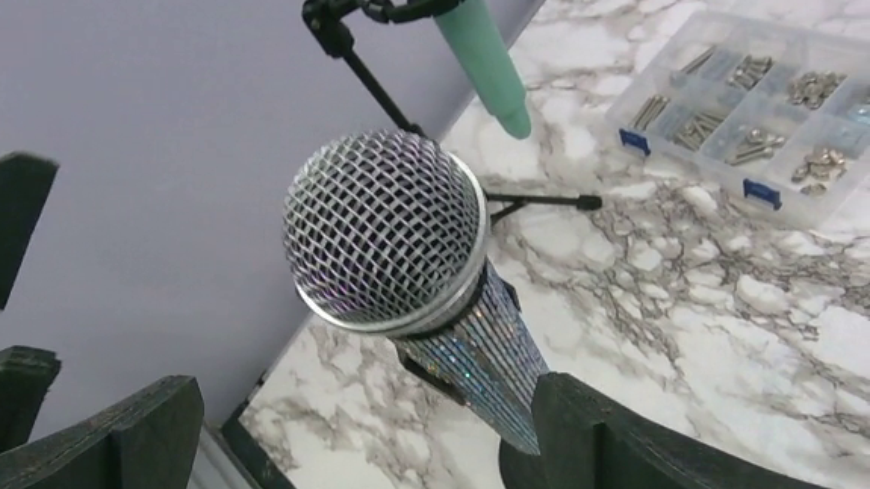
If the small tripod at [323, 12] is going to bump into the microphone at [468, 28] by moving sideways, it has to move which way in the picture, right or left? right
Viewing the camera frame correctly, on which side of the gripper is the microphone at [468, 28], left or right? right
